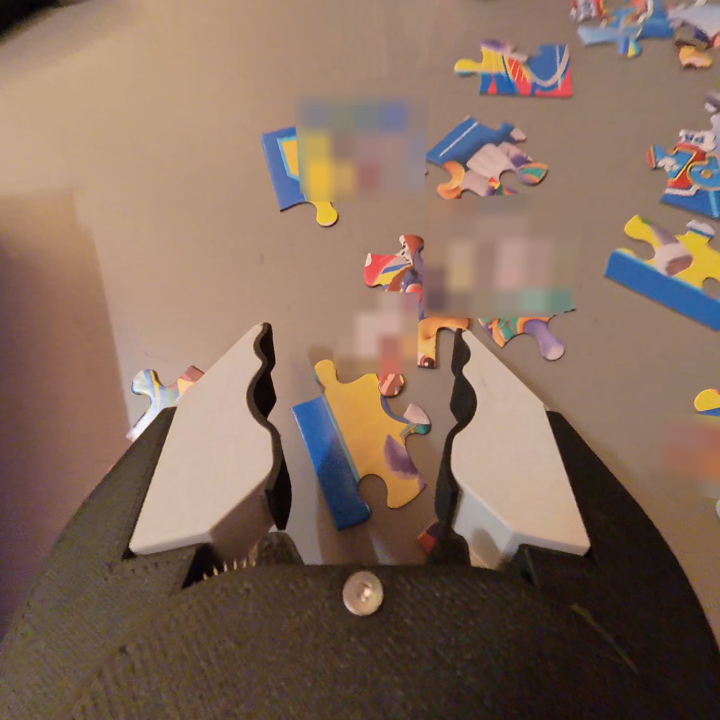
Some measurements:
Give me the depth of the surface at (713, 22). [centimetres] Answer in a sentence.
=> The camera sees the surface at (713, 22) at a depth of 21.9 cm.
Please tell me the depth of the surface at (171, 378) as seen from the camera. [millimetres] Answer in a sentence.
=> From where the picture was taken, the surface at (171, 378) is about 169 mm away.
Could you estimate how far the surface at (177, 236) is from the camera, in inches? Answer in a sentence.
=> Relative to the camera, the surface at (177, 236) sits at a depth of 7.6 in.
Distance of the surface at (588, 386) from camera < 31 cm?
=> yes
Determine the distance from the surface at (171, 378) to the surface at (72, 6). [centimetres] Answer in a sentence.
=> distance from the surface at (171, 378) to the surface at (72, 6) is roughly 29.4 cm
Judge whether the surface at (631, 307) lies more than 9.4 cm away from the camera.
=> yes
